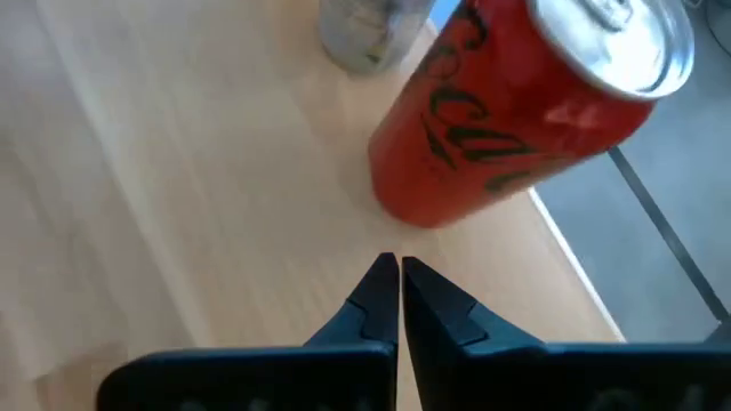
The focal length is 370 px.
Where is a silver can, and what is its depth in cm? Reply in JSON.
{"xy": [369, 27], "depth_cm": 17.9}
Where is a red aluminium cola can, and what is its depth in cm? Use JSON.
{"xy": [544, 74], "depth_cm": 9.9}
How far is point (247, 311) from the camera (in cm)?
17.2
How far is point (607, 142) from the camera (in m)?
0.111
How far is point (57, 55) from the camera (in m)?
0.182
